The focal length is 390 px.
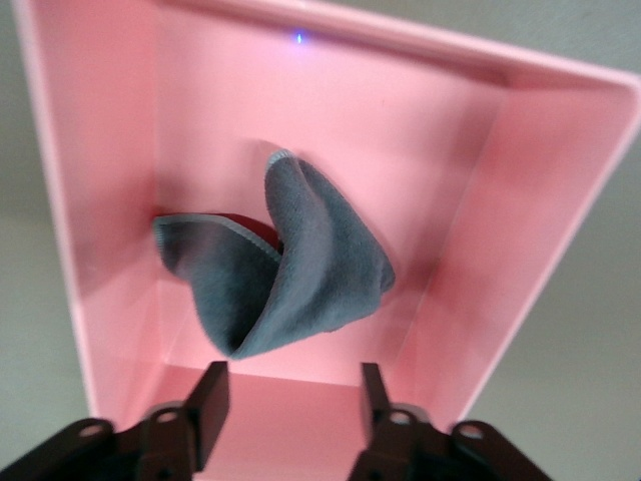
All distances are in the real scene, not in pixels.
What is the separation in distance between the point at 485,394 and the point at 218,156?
1.144 feet

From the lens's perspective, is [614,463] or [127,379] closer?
[127,379]

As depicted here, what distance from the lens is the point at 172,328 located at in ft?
1.114

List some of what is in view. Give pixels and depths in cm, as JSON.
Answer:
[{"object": "pink rectangular plastic bin", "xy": [110, 180], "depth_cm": 21.0}, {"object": "small dark grey fuzzy cloth", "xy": [285, 261], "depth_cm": 23.9}]

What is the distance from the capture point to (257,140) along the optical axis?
0.259 metres

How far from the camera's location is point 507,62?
0.181m

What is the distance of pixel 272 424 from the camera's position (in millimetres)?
335

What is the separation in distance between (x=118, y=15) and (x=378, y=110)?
0.152 meters

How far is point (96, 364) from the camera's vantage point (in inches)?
9.17

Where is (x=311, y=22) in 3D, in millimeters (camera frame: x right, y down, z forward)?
(-5, -108, 189)

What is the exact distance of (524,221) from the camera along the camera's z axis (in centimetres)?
21.7

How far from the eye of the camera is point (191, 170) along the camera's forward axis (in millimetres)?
268

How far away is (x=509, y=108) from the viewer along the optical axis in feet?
0.806

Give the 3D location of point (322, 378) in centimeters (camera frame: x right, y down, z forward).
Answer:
(-0.1, 13.3, 37.8)

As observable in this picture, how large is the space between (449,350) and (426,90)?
179mm

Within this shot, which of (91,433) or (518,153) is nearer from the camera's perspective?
(91,433)

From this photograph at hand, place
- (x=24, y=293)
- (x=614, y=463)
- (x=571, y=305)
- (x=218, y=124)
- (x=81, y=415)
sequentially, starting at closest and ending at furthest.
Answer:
(x=218, y=124)
(x=24, y=293)
(x=571, y=305)
(x=81, y=415)
(x=614, y=463)

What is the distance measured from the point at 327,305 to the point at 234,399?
15.0cm
